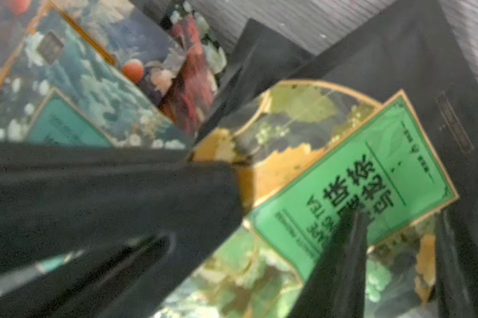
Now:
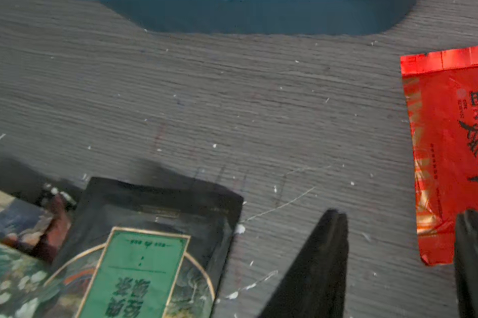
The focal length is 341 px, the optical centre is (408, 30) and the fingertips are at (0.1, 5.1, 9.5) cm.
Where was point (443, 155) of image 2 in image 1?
out of view
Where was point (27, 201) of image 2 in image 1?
[150, 17]
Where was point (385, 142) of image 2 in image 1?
out of view
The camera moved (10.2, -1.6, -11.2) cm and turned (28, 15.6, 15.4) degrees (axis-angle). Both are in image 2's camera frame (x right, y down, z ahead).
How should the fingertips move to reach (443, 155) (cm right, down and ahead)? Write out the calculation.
Match in image 1: out of view, so can't triangulate
Depth by eye ≈ 18.5 cm
Right of the camera ≈ 1.9 cm
Down from the camera ≈ 6.3 cm
From the fingertips = (right, down, depth) − fingertips = (1.9, 6.3, 18.5) − (0.1, 5.1, 9.5) = (1.8, 1.2, 9.0) cm
Between the fingers? no
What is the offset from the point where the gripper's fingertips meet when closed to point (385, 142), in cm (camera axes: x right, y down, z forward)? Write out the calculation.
Match in image 1: out of view, so can't triangulate
Depth by eye ≈ 20.1 cm
Right of the camera ≈ -1.3 cm
Down from the camera ≈ 6.2 cm
From the fingertips = (right, down, depth) − fingertips = (-1.3, 6.2, 20.1) − (0.1, 5.1, 9.5) = (-1.4, 1.1, 10.6) cm
Between the fingers? no
